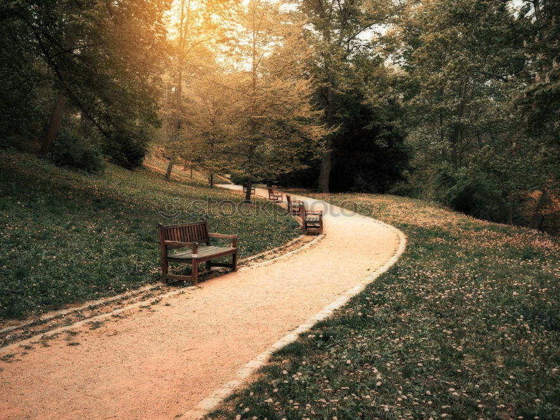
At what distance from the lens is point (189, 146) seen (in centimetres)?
2017

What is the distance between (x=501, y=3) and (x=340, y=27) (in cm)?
1957

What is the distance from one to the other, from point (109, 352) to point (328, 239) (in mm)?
9837

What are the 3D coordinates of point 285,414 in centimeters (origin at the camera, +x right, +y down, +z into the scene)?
(5, 172, 329)

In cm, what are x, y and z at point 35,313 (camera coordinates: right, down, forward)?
(-355, 150, 552)

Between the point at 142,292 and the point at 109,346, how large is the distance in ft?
7.18

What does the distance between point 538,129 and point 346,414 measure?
368 inches

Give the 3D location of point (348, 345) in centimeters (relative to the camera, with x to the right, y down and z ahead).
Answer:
(81, 163, 469)

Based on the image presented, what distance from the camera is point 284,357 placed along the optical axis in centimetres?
449

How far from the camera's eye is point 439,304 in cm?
620

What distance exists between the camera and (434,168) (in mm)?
30499

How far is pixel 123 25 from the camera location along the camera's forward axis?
11911 mm

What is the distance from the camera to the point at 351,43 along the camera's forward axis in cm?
3378

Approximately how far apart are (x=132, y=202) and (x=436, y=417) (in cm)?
1331

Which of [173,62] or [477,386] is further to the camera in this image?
[173,62]

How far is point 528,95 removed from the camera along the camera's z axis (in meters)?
7.13

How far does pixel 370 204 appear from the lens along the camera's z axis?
82.1 feet

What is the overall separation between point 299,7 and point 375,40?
7.07 m

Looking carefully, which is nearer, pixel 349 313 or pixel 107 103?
pixel 349 313

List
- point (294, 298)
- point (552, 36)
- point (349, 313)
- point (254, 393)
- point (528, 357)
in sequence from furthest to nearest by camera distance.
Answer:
point (552, 36)
point (294, 298)
point (349, 313)
point (528, 357)
point (254, 393)

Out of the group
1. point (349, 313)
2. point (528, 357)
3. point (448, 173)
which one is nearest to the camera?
point (528, 357)

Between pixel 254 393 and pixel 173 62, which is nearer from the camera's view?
pixel 254 393

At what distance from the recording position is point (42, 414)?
3.32m
